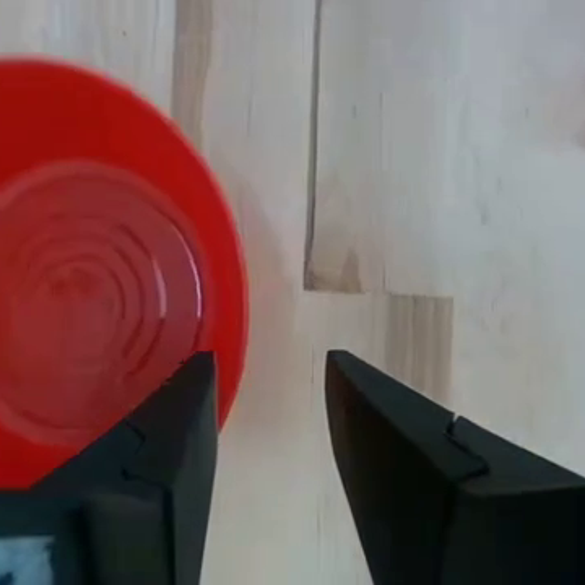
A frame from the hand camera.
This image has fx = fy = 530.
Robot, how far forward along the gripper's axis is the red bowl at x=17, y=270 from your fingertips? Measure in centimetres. 5.8 centimetres
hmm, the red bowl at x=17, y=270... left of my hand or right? left
